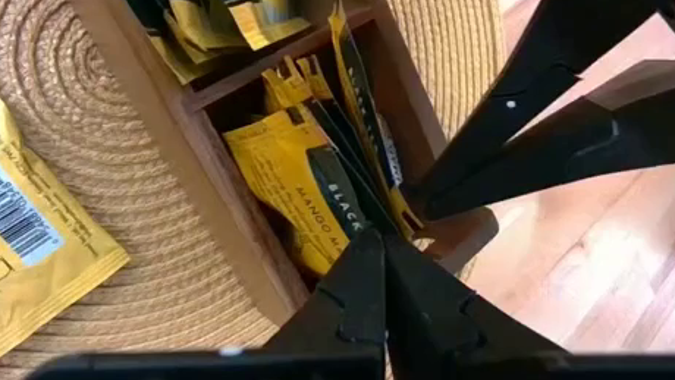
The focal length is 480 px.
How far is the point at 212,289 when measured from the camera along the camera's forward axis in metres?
0.181

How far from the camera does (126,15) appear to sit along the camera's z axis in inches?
3.64

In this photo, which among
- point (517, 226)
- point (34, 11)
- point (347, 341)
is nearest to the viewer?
point (347, 341)

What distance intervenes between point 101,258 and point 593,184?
27.7 cm

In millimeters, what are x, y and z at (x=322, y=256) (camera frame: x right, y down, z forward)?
(-4, 18, 130)

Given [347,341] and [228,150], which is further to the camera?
[228,150]

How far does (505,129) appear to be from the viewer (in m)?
0.115

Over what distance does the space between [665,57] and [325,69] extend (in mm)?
311

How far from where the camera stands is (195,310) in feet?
0.585

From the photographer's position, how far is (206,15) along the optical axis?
0.113 m

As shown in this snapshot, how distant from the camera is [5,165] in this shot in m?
0.141

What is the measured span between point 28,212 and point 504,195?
138mm

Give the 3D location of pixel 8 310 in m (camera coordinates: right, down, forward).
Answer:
(-0.099, 0.036, 0.144)

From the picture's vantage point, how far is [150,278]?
0.170m

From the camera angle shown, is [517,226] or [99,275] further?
[517,226]

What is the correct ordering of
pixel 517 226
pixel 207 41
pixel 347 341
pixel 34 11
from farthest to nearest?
pixel 517 226
pixel 34 11
pixel 207 41
pixel 347 341

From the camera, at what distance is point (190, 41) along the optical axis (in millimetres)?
105

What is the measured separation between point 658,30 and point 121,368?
0.396 meters

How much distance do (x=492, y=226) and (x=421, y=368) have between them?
98mm

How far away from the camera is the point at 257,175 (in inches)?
5.06

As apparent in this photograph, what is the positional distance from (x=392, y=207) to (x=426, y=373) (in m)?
0.072

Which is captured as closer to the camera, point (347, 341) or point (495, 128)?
point (347, 341)

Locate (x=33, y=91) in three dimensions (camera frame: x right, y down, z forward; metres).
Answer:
(-0.096, -0.031, 0.149)
